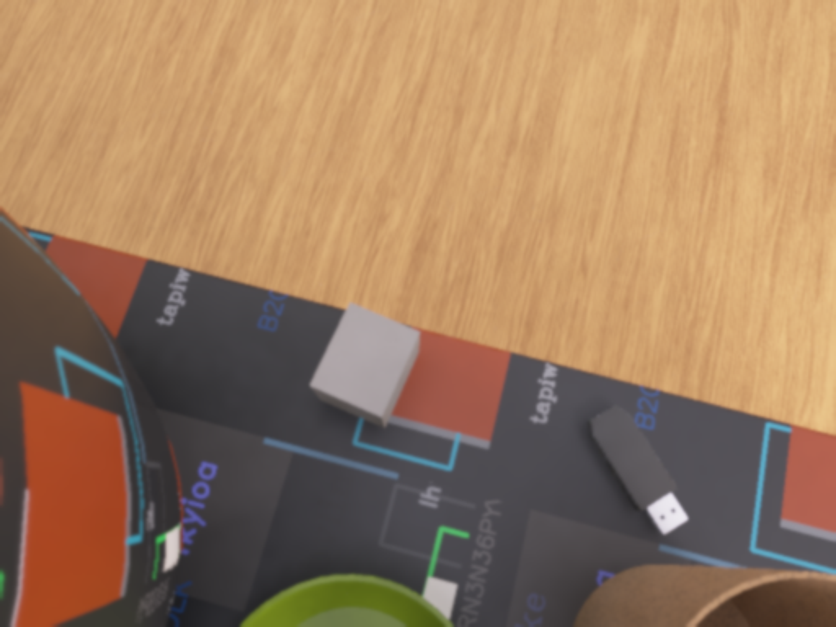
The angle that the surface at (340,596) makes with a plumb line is 43 deg.
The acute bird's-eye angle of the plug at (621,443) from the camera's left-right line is 60 deg.
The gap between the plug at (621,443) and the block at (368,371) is 8 centimeters.
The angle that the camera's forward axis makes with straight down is 16 deg.
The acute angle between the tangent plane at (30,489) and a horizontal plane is 89 deg.
